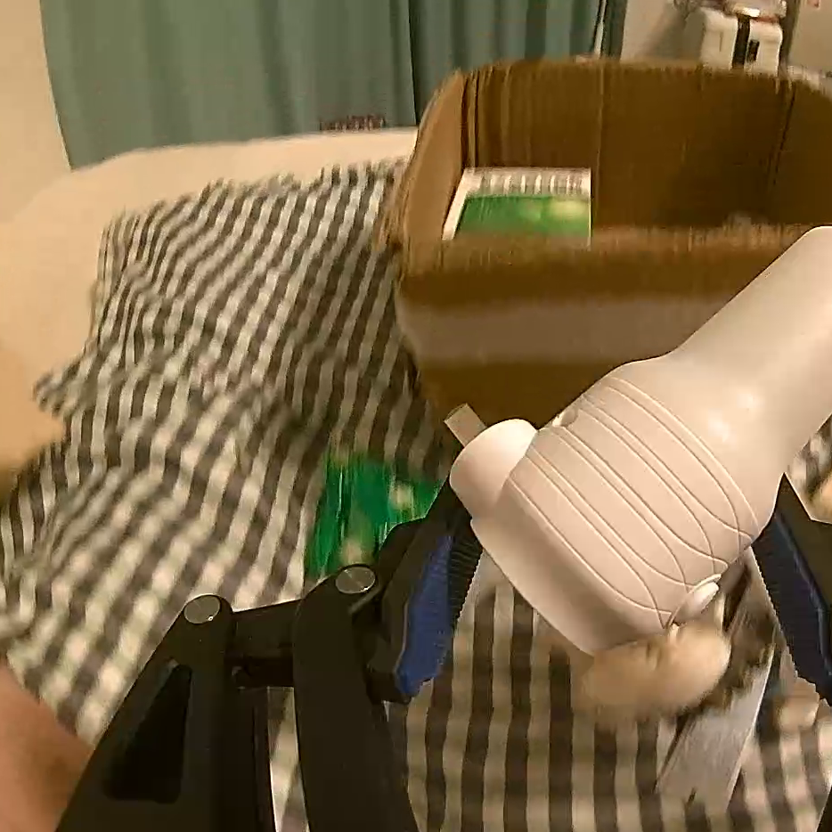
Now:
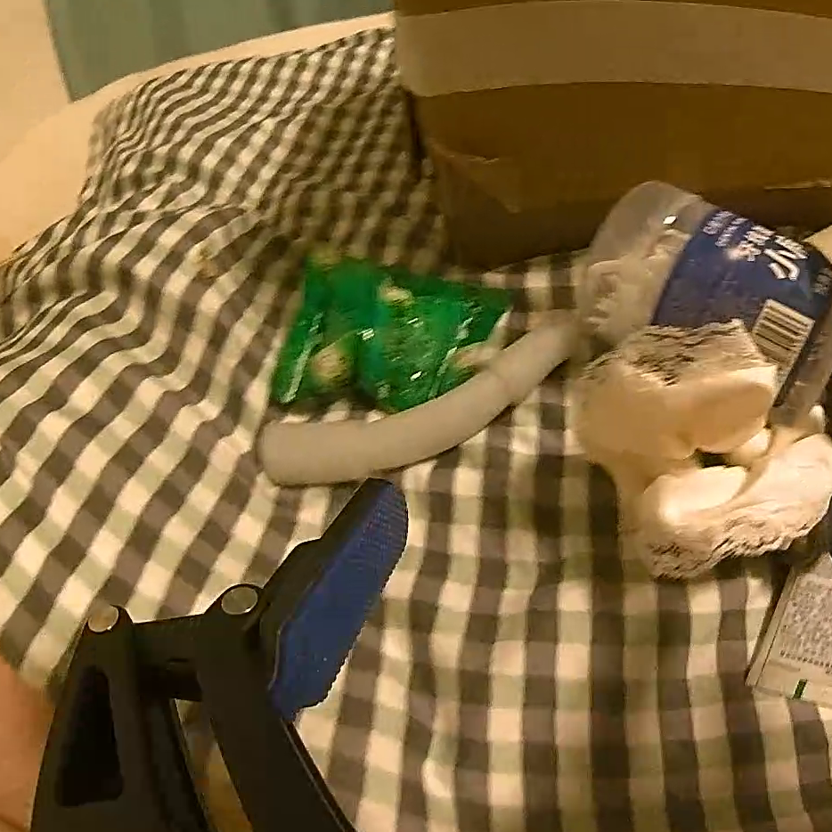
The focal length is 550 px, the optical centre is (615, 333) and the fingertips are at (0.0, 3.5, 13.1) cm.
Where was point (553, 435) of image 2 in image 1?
[523, 614]
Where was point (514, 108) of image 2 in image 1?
[492, 379]
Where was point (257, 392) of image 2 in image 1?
[296, 567]
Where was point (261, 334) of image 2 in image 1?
[291, 515]
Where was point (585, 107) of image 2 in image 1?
[550, 378]
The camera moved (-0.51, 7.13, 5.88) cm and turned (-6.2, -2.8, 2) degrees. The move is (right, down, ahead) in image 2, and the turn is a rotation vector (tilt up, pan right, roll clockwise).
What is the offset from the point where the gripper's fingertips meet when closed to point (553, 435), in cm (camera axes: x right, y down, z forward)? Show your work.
In image 1: (523, 614)
Lens distortion: too large to triangulate
Depth by eye ≈ 18.2 cm
Right of the camera = (x - centre x) × depth / focal length = (553 - 615) × 18.2 / 550 = -2.1 cm
Down from the camera = (y - centre y) × depth / focal length = (435 - 333) × 18.2 / 550 = 3.4 cm
Offset = (right, down, depth) - fingertips = (-2.1, 3.4, 18.2) - (0.0, 3.5, 13.1) = (-2.1, -0.1, 5.1) cm
Between the fingers? no
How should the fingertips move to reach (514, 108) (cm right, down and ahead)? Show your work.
In image 1: (492, 379)
Lens distortion: too large to triangulate
Depth by eye ≈ 17.3 cm
Right of the camera ≈ -3.4 cm
Down from the camera ≈ -7.6 cm
Offset = (right, down, depth) - fingertips = (-3.4, -7.6, 17.3) - (0.0, 3.5, 13.1) = (-3.4, -11.1, 4.2) cm
Between the fingers? no
